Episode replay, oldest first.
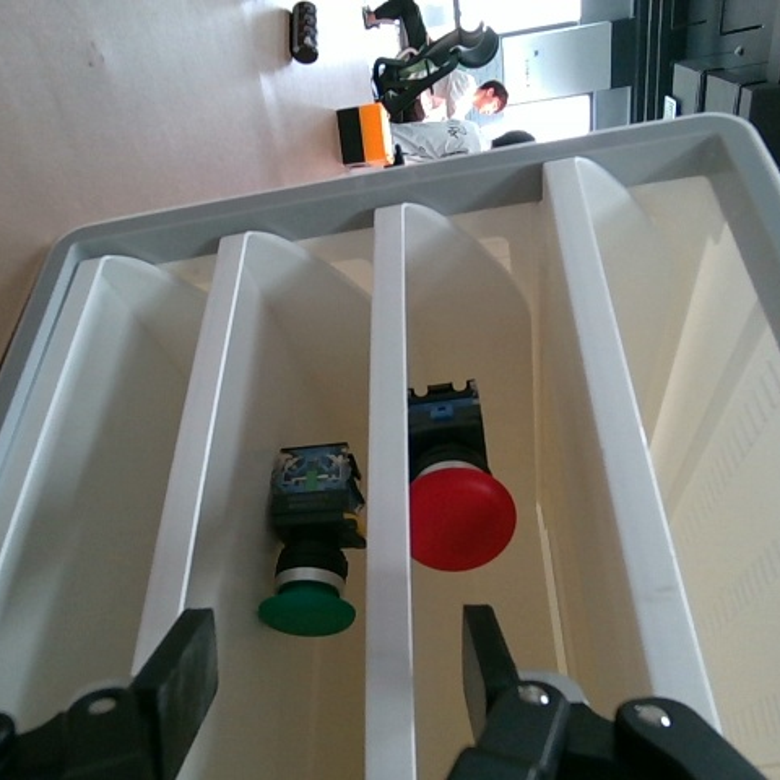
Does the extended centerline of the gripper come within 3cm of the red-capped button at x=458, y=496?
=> nope
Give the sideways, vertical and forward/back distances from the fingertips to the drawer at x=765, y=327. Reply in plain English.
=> I'd say 14.1cm to the right, 8.1cm up and 5.5cm forward.
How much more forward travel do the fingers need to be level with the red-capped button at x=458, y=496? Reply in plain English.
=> 2.9cm ahead.
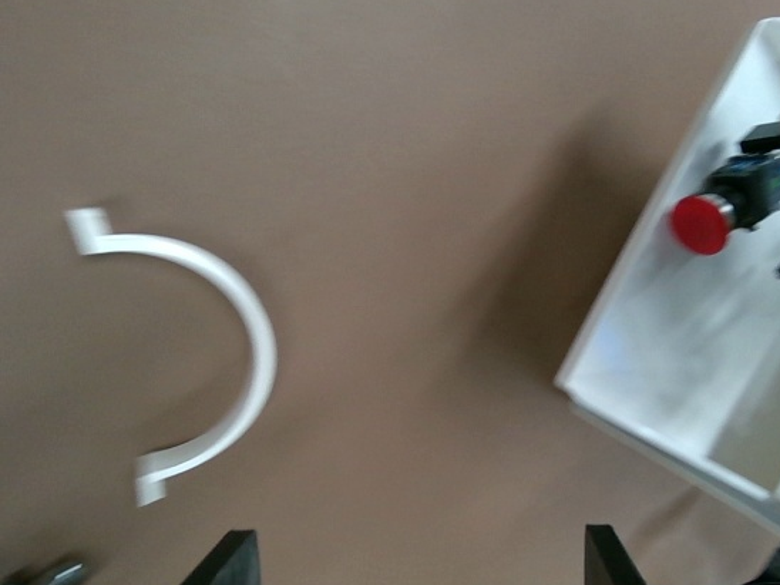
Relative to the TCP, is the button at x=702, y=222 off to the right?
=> yep
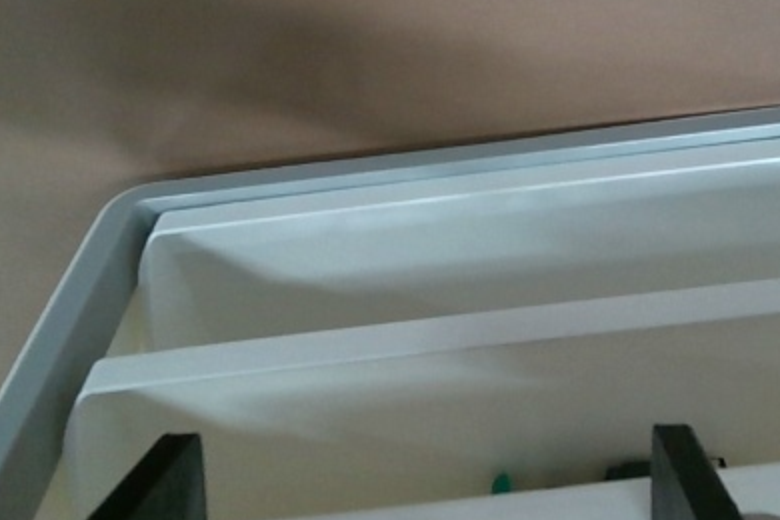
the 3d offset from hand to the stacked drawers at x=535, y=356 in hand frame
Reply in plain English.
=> 2.5cm to the right, 0.2cm up and 5.1cm forward from the fingertips.
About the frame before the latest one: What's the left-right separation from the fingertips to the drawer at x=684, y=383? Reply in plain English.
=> Should be 18.8cm to the right.
